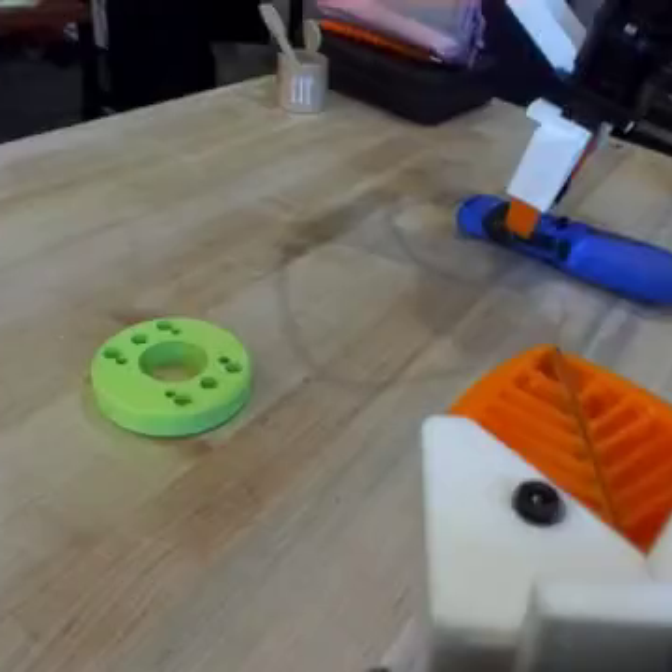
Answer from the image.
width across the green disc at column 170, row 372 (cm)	8.3
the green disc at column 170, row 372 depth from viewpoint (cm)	39.9
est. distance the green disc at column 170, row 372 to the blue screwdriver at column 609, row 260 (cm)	35.1
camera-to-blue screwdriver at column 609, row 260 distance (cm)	54.9
